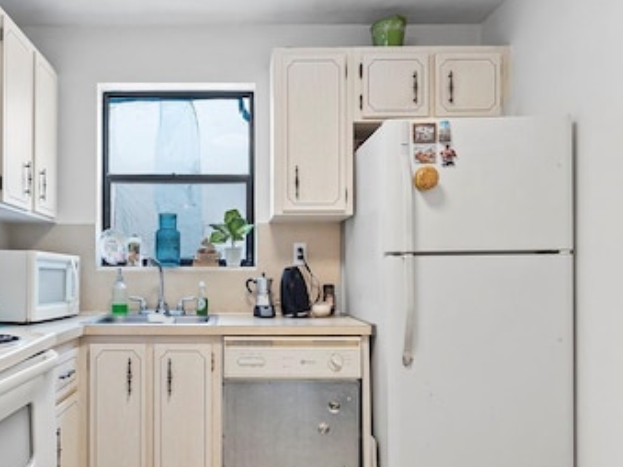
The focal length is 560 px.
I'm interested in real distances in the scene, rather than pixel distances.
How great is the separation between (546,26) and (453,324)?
1.38m

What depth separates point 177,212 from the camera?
3.17 meters

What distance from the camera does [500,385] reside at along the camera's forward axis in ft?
7.36

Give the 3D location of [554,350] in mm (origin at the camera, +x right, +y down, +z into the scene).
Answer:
(907, 457, 2284)

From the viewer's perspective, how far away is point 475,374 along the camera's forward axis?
7.33 ft

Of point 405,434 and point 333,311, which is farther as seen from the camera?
point 333,311

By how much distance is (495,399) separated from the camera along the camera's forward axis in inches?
88.0

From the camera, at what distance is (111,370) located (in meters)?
2.25

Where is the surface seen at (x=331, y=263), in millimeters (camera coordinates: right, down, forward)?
(91, 173, 3095)

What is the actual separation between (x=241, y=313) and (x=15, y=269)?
1241 millimetres

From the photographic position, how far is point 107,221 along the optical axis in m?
3.09

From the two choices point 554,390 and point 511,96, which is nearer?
point 554,390

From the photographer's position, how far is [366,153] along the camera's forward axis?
2593 mm

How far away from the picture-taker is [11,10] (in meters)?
2.75

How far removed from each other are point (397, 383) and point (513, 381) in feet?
1.44

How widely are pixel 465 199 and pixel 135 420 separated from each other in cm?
162

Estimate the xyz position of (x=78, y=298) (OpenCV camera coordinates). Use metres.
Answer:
(-1.20, 0.34, 2.70)

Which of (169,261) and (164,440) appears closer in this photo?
(164,440)

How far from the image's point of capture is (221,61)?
3082 millimetres

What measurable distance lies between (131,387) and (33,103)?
1.39 metres

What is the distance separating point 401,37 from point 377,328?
1.49 m
